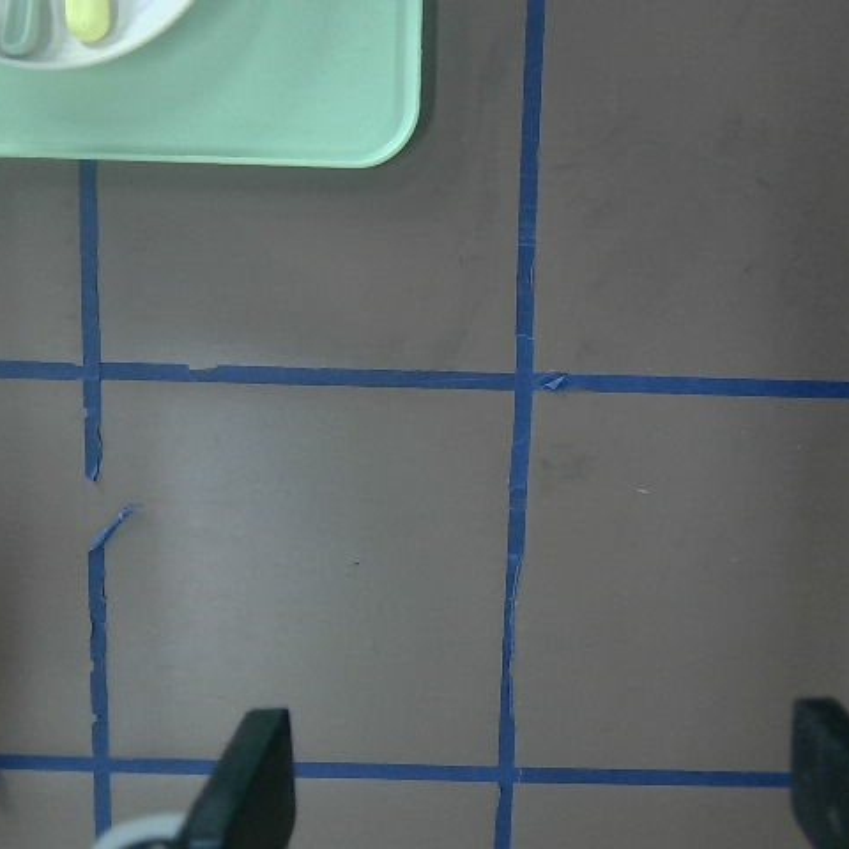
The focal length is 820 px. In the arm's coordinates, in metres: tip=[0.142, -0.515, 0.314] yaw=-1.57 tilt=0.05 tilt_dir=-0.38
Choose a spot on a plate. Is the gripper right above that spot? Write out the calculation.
Plate: pixel (61, 45)
Going straight down, the gripper lands at: (492, 494)
Offset right in the picture ≈ -0.224 m
Offset up in the picture ≈ 0.251 m
Picture right, in the arm's axes = (cos(yaw), sin(yaw)) = (cos(-1.57), sin(-1.57)) = (0.001, -1.000)
Picture up, in the arm's axes = (-sin(yaw), cos(yaw)) = (1.000, 0.001)
Move = offset right * picture right + offset up * picture up = -0.224 * (0.001, -1.000) + 0.251 * (1.000, 0.001) = (0.251, 0.224) m
Target = tip + move = (0.142, -0.515) + (0.251, 0.224) = (0.393, -0.291) m
Distance to move = sqrt(0.251^2 + 0.224^2) = 0.336 m
Lined up (within 0.02 m)? 0.336 >= 0.02, so no
